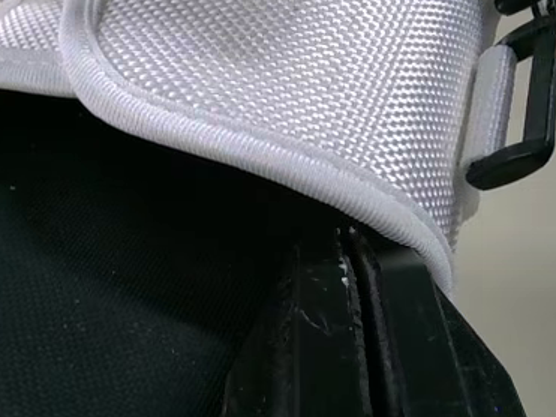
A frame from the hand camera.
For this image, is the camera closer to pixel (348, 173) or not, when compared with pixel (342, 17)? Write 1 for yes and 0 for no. 1
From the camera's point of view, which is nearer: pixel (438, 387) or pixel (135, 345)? Pixel (438, 387).
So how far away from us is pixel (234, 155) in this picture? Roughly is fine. 84 mm.
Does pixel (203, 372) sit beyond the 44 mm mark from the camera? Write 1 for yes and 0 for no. 1
